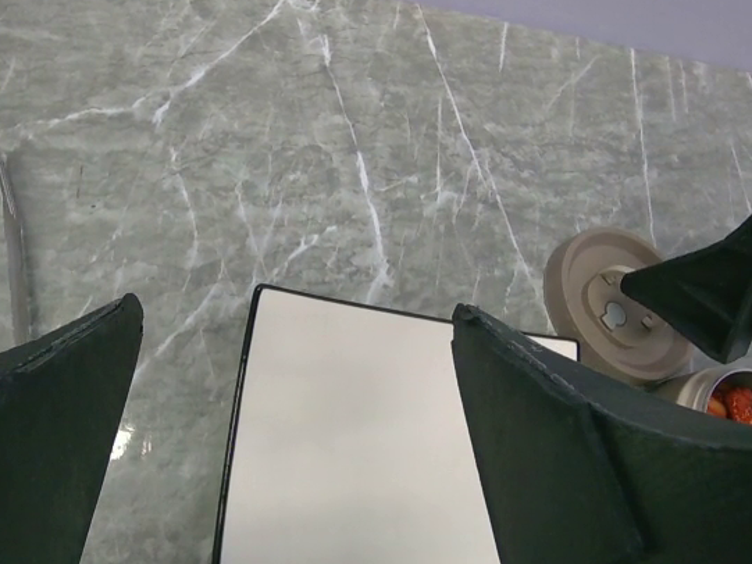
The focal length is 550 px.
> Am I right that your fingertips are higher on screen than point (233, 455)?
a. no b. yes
b
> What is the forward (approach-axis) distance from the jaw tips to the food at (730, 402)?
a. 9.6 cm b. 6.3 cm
b
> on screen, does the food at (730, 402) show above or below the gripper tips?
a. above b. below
b
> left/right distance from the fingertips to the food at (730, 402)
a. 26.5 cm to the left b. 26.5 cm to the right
b
